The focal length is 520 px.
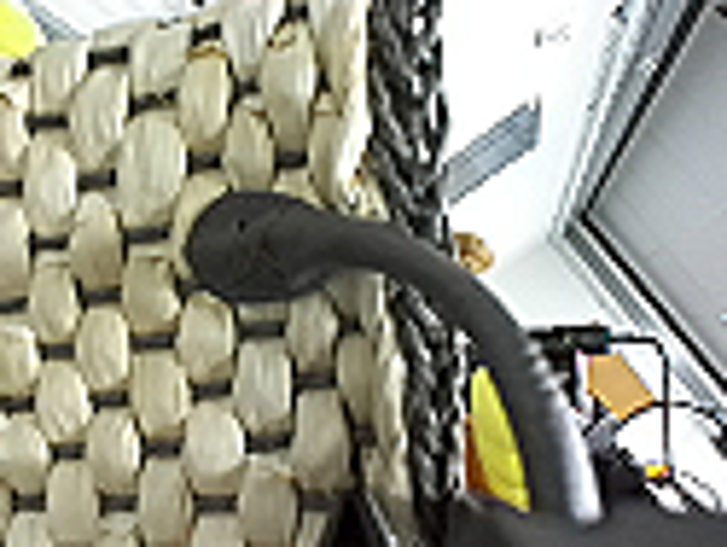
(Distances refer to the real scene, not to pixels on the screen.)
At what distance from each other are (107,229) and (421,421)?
3.82 inches

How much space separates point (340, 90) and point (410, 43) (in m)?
0.019

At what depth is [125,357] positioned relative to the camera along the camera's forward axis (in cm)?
13.9

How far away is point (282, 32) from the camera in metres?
0.122

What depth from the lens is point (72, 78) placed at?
134mm

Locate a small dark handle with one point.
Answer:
(270, 247)

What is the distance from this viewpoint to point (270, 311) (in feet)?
0.435

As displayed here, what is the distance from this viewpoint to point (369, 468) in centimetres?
12.6

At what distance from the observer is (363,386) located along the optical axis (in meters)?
0.126

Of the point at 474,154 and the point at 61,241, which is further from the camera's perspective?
the point at 474,154

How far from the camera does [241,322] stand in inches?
5.31

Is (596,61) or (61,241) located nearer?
(61,241)

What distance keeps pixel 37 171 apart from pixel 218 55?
62 millimetres

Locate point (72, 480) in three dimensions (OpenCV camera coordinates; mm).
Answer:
(-85, 61, 143)

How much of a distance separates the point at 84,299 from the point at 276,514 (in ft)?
0.262

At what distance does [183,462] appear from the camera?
0.138 meters

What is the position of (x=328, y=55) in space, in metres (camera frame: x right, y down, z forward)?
(-0.008, -0.050, 0.121)
